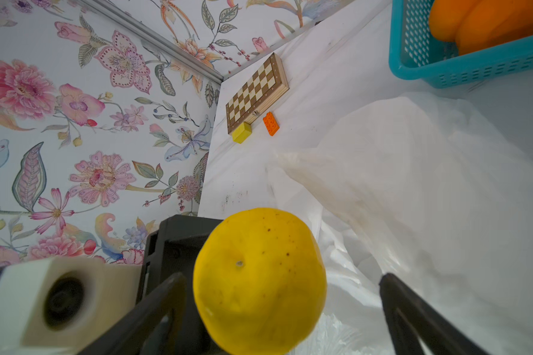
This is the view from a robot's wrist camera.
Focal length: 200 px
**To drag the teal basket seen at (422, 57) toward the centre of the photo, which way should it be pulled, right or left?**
Left

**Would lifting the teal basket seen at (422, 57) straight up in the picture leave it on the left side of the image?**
No

